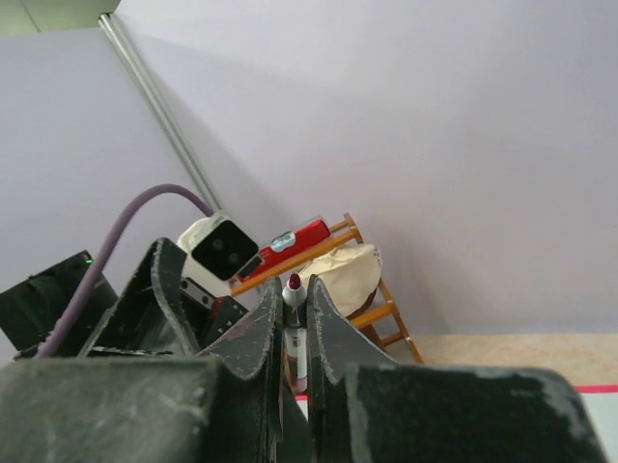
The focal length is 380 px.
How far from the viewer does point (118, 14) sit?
95.4 cm

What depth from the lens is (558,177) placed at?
52.6 cm

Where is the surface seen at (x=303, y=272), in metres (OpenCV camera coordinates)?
(-0.009, 0.065, 0.650)

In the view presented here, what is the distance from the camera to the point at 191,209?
3.140 feet

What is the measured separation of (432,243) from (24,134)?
833mm

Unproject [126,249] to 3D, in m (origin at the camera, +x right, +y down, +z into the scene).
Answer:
(-0.402, 0.032, 0.827)

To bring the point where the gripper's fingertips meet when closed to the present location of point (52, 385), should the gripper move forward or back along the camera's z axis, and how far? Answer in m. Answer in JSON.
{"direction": "back", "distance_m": 0.116}

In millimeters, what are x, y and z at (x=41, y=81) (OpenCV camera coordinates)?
(-572, -327, 798)

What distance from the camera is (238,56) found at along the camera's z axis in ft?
2.555

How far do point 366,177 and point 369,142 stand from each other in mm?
70

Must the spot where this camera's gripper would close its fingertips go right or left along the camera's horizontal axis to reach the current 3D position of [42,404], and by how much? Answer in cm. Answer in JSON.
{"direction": "left", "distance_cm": 1.9}

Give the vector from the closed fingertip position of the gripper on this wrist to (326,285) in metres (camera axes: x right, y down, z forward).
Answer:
(0.033, 0.064, 0.477)

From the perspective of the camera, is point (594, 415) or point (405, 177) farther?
point (405, 177)

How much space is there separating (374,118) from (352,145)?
68 mm

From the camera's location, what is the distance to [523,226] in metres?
0.586

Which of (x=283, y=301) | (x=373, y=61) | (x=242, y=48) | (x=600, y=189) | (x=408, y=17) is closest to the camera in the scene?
(x=283, y=301)

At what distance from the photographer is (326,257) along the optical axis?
0.638 metres

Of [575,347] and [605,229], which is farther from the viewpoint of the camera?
[575,347]

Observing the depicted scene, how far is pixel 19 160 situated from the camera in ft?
2.419

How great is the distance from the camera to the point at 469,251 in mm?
661

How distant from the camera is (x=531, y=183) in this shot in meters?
0.551

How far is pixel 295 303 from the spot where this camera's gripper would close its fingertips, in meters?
0.028

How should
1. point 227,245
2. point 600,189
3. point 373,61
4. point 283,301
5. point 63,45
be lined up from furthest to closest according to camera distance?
point 63,45
point 373,61
point 600,189
point 227,245
point 283,301

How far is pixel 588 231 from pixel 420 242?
26.1 cm

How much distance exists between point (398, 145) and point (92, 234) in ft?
2.127

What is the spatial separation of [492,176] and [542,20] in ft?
0.688

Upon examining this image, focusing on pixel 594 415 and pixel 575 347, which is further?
pixel 575 347
